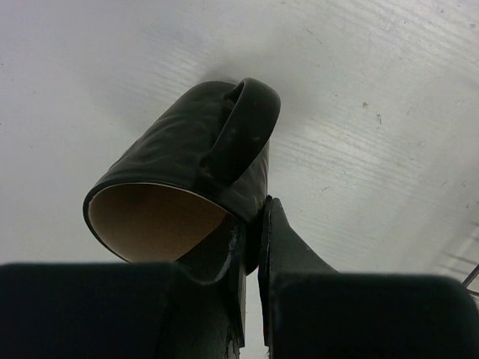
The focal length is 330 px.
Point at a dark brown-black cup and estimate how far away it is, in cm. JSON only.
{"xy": [191, 176], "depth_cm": 10.5}
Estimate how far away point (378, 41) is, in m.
0.171
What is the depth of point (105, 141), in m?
0.202
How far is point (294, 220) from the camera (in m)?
0.225
